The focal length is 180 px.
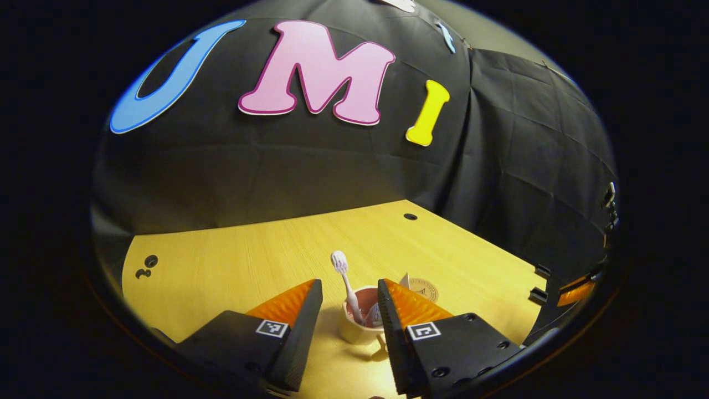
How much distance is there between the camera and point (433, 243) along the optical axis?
47.9 centimetres

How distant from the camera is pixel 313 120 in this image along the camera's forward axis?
352 mm

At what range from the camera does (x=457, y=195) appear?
34.79 inches

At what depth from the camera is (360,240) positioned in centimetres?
45.2

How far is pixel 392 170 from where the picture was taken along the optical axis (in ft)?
1.97

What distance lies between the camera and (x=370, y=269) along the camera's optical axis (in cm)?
35.4

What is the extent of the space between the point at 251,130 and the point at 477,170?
3.363 ft

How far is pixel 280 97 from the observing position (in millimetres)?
277

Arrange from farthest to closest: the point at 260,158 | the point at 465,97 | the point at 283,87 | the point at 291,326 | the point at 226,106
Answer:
the point at 465,97 → the point at 260,158 → the point at 283,87 → the point at 226,106 → the point at 291,326

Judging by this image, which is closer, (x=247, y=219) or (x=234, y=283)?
(x=234, y=283)

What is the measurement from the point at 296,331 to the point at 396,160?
1.963 feet

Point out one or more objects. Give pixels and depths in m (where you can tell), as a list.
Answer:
- cup [360,324]
- desktop [232,260]: 0.288 m

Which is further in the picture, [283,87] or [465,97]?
[465,97]

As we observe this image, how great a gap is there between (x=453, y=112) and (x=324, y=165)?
2.246ft

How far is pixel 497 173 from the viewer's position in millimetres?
734

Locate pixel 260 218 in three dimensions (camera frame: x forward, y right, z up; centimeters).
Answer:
(43.2, -25.1, -4.6)

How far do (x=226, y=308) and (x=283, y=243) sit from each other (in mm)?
227

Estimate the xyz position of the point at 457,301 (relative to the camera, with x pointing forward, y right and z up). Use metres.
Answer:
(0.267, 0.216, -0.229)
